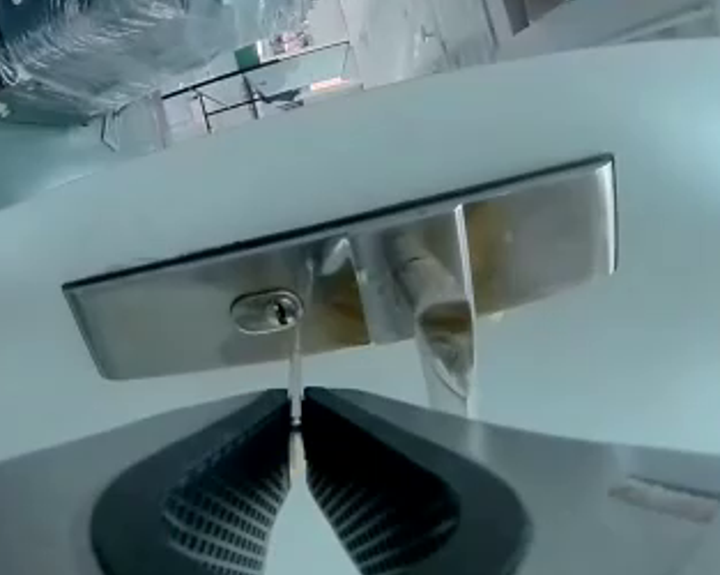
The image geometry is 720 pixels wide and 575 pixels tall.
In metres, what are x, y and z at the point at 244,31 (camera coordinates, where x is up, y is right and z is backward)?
(0.711, -0.293, -0.762)

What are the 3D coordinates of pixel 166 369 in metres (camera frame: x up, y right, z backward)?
(-0.052, -0.111, -0.184)

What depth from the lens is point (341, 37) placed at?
9.954 ft

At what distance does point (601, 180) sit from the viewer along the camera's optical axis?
17.6 cm

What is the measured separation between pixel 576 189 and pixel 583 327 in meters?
0.09

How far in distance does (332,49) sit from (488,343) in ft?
12.26

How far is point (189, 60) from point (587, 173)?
1.14m

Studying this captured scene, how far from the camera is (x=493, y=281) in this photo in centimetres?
18.7

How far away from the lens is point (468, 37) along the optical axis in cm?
227.4

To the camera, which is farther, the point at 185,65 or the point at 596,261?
the point at 185,65

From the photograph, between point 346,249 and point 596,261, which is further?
point 596,261

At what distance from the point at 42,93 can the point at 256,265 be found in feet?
3.64

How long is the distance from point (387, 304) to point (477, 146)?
0.09 meters

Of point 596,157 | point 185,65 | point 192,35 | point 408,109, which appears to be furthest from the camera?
point 185,65

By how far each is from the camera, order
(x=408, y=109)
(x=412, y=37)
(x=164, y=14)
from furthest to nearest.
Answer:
(x=412, y=37), (x=164, y=14), (x=408, y=109)

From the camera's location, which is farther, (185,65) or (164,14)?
(185,65)

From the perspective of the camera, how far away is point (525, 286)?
191mm

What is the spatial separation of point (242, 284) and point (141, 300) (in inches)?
2.30

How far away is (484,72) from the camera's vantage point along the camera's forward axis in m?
0.15

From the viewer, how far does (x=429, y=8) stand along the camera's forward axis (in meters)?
2.56

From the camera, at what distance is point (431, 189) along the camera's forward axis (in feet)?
0.54

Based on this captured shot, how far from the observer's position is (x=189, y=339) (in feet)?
0.58

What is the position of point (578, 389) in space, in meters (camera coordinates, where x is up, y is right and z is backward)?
(-0.072, 0.150, -0.230)
